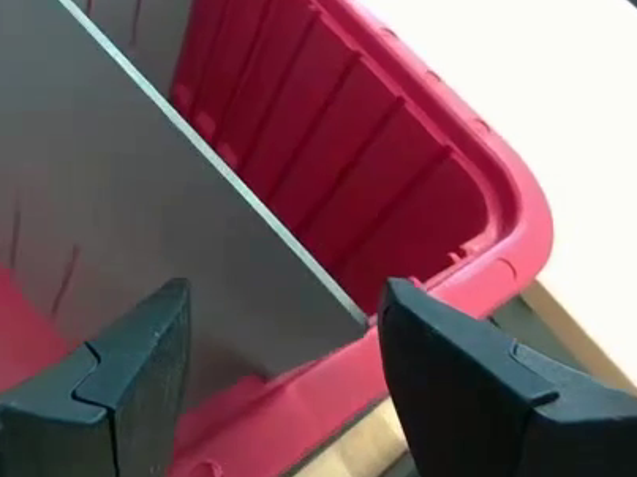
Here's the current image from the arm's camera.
lateral gap from the jaws to the grey divider near (51, 89) (inches) = 2.7 left
fingertip plane to the grey divider near (51, 89) (inches) = 2.4
Wrist image vertical direction from the gripper's centerline for the grey divider near (51, 89) = up
